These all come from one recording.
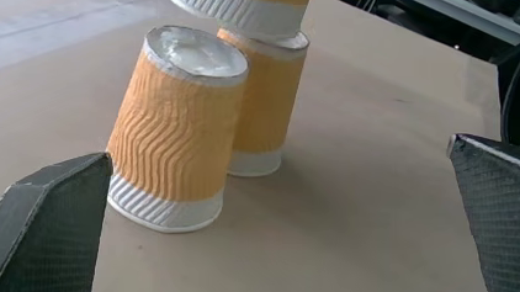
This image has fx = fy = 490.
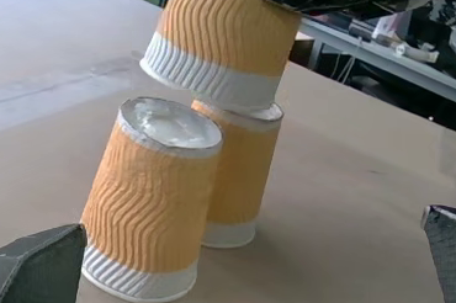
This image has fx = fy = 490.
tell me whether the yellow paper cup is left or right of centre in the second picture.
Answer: left
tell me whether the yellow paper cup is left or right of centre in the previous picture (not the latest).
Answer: left
